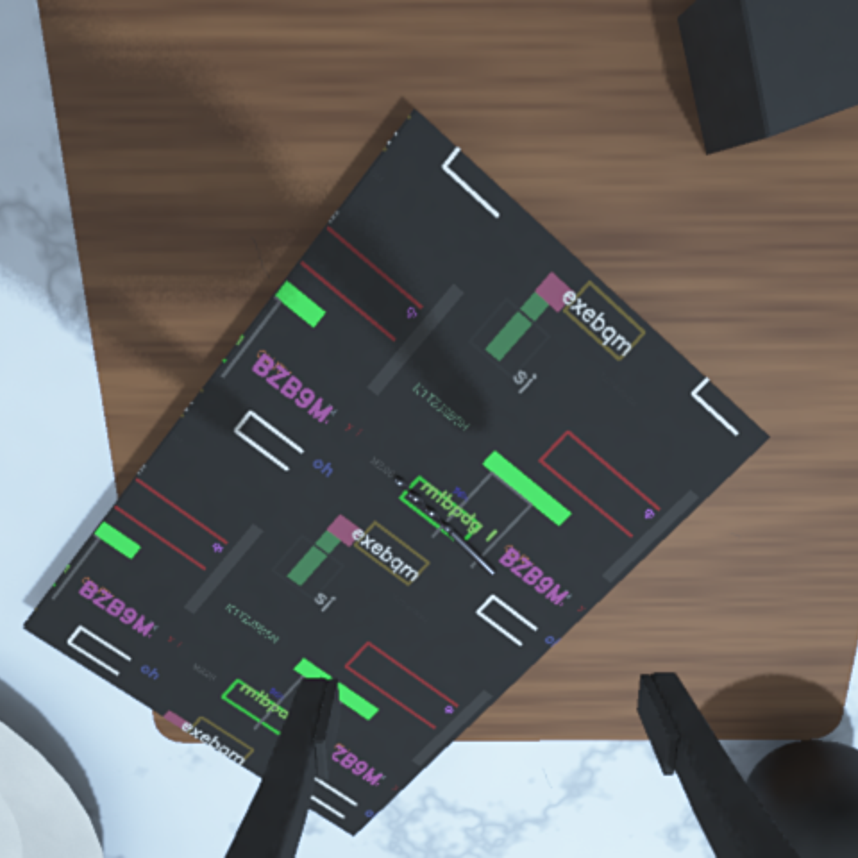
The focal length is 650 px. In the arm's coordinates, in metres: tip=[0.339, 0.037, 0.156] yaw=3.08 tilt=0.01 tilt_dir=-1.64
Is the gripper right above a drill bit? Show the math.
Drill bit: pixel (447, 528)
Spot straight below the gripper: (469, 522)
Gap right in the image ≈ -0.008 m
Gap up in the image ≈ 0.000 m
Image right, in the arm's axes = (cos(yaw), sin(yaw)) = (cos(3.08), sin(3.08)) = (-0.998, 0.062)
Image up, in the arm's axes = (-sin(yaw), cos(yaw)) = (-0.062, -0.998)
Move = gap right × image right + gap up × image up = -0.008 × (-0.998, 0.062) + 0.000 × (-0.062, -0.998) = (0.008, 0.000) m
Target = tip + move = (0.339, 0.037) + (0.008, 0.000) = (0.347, 0.037) m
Length of the move = √(0.008² + 0.000²) = 0.008 m
Lined up (within 0.02 m)? 0.008 < 0.02, so yes
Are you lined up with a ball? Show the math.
Ball: pixel (844, 803)
Spot straight below the gripper: (469, 522)
Gap right in the image ≈ 0.127 m
Gap up in the image ≈ -0.091 m
Image right, in the arm's axes = (cos(yaw), sin(yaw)) = (cos(3.08), sin(3.08)) = (-0.998, 0.062)
Image up, in the arm's axes = (-sin(yaw), cos(yaw)) = (-0.062, -0.998)
Move = gap right × image right + gap up × image up = 0.127 × (-0.998, 0.062) + (-0.091) × (-0.062, -0.998) = (-0.121, 0.099) m
Target = tip + move = (0.339, 0.037) + (-0.121, 0.099) = (0.218, 0.136) m
Length of the move = √((-0.121)² + 0.099²) = 0.156 m
Lined up (within 0.02 m)? 0.156 ≥ 0.02, so no
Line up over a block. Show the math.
Block: pixel (792, 61)
Spot straight below the gripper: (469, 522)
Gap right in the image ≈ 0.079 m
Gap up in the image ≈ 0.137 m
Image right, in the arm's axes = (cos(yaw), sin(yaw)) = (cos(3.08), sin(3.08)) = (-0.998, 0.062)
Image up, in the arm's axes = (-sin(yaw), cos(yaw)) = (-0.062, -0.998)
Move = gap right × image right + gap up × image up = 0.079 × (-0.998, 0.062) + 0.137 × (-0.062, -0.998) = (-0.087, -0.132) m
Target = tip + move = (0.339, 0.037) + (-0.087, -0.132) = (0.252, -0.095) m
Length of the move = √((-0.087)² + (-0.132)²) = 0.158 m
Already lined up (within 0.02 m)? 0.158 ≥ 0.02, so no
